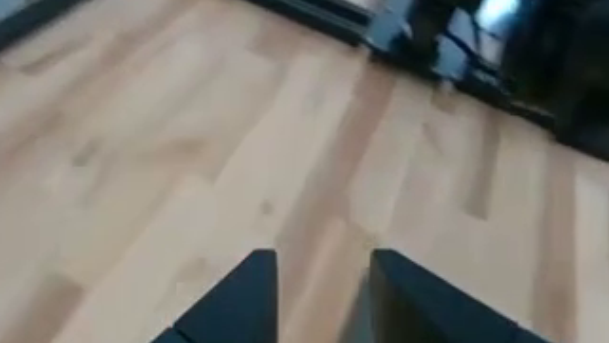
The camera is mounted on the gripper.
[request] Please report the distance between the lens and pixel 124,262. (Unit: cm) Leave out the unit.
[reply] 45.2
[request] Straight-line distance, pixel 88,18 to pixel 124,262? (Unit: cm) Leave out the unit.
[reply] 34.0
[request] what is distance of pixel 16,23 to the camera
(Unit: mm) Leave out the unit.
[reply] 604
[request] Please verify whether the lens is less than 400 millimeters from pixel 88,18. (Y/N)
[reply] N
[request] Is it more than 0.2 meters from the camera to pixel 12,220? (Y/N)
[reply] Y
